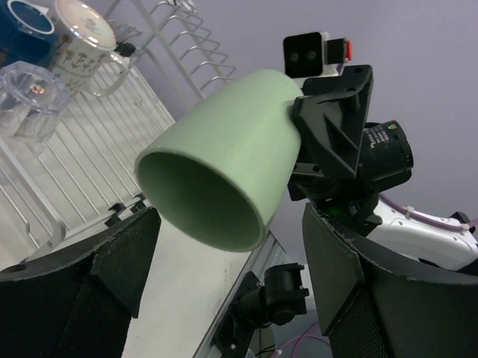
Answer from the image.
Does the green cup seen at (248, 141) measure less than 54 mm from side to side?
No.

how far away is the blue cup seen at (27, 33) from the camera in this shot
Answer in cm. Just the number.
31.5

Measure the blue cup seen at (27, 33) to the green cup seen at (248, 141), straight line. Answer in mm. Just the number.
326

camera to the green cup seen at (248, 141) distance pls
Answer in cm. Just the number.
14.4

